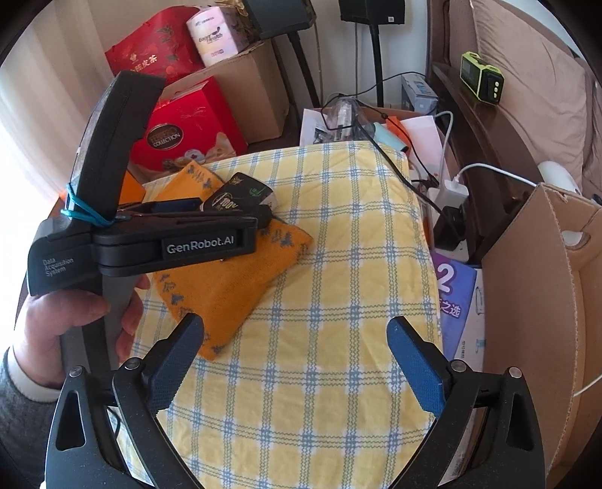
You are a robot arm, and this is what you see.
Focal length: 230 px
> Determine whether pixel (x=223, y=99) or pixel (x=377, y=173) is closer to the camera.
pixel (x=377, y=173)
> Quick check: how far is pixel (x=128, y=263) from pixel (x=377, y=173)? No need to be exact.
roughly 22 cm
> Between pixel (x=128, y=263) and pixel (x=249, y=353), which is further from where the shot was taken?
pixel (x=249, y=353)
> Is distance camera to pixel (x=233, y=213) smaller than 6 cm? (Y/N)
N
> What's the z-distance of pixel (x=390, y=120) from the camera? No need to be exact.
roughly 44 cm
